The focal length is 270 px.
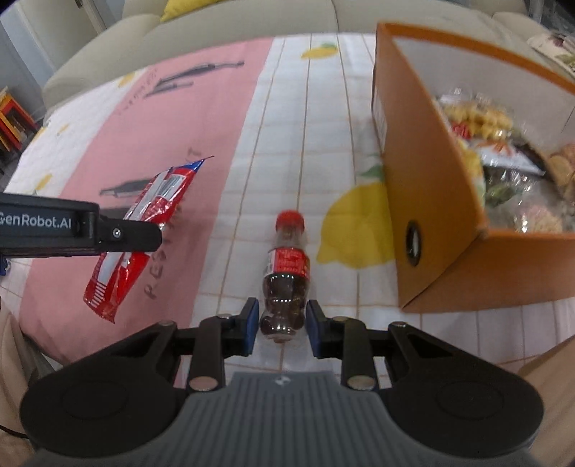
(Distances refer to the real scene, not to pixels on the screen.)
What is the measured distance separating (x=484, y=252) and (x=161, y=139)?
35.2 cm

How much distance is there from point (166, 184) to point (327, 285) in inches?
5.44

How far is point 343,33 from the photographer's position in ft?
1.307

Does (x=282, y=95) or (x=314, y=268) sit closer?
(x=314, y=268)

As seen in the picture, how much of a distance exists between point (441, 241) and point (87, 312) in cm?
29.4

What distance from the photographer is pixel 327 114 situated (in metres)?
0.276

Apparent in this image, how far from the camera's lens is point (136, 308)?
0.666 ft

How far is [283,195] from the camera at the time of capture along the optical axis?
0.233m

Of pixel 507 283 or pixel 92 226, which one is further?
pixel 507 283

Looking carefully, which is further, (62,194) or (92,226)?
(62,194)

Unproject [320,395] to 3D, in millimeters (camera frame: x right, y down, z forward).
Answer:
(8, 34, 52)

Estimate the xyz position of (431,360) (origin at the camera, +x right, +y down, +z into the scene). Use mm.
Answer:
(41, 33, 61)

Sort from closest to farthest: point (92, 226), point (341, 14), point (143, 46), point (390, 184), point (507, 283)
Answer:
point (92, 226) < point (507, 283) < point (390, 184) < point (341, 14) < point (143, 46)

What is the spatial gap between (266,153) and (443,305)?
8.19 inches

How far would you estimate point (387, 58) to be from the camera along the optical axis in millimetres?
160

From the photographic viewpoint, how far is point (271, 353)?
17.5 centimetres

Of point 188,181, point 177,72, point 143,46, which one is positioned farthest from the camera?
point 143,46

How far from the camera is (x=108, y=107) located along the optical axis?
406 mm

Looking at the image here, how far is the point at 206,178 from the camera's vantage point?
257 mm

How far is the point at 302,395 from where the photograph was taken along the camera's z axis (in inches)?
2.04

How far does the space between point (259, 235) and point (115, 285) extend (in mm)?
118

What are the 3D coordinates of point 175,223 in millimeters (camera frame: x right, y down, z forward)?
(-101, -18, 237)

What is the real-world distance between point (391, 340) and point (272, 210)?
165 millimetres
